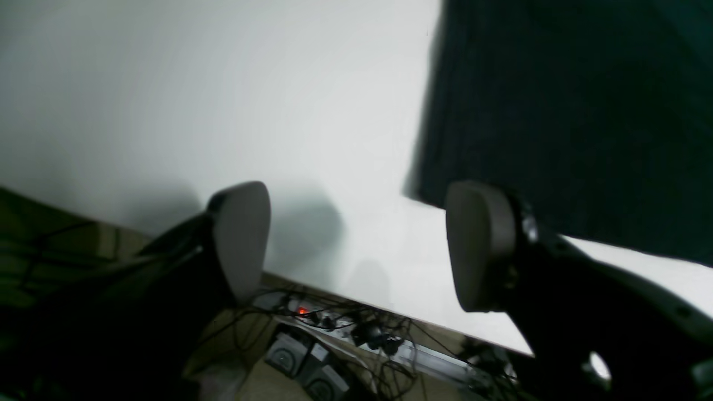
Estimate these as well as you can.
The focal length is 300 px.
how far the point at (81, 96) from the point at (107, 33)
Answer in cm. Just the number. 5
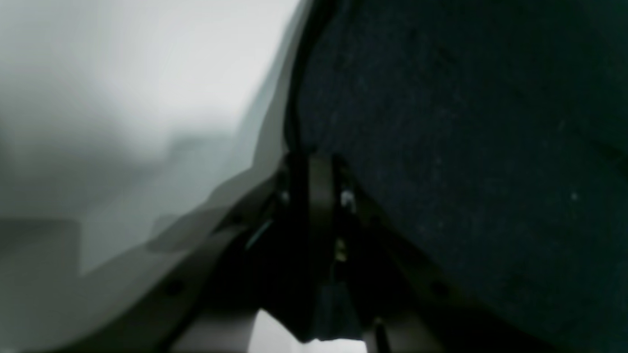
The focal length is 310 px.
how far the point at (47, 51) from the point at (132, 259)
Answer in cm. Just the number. 8
